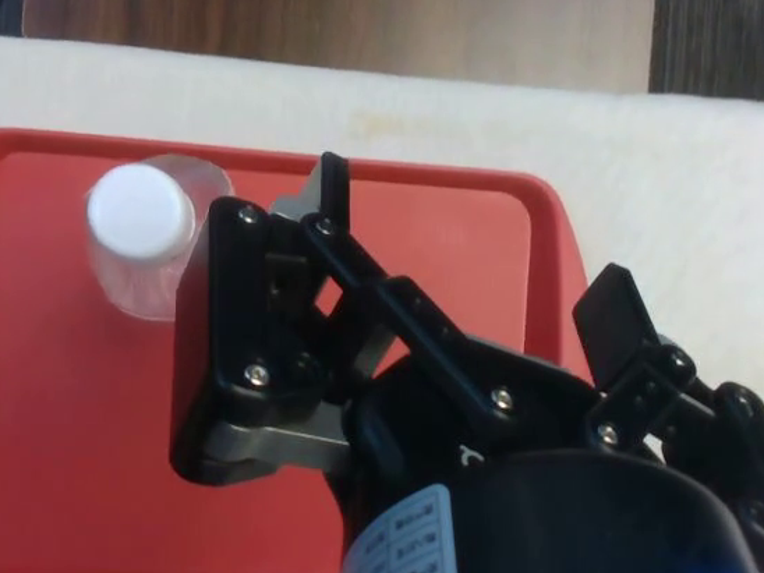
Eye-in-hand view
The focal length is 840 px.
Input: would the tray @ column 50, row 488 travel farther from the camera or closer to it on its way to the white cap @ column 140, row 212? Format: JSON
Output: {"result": "closer"}
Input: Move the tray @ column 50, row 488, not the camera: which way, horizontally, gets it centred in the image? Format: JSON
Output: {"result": "right"}
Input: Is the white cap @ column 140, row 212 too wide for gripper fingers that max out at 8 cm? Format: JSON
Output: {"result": false}
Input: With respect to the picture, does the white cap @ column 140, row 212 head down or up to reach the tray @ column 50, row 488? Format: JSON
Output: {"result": "down"}
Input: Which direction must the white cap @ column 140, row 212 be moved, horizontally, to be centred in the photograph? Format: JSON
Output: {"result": "right"}
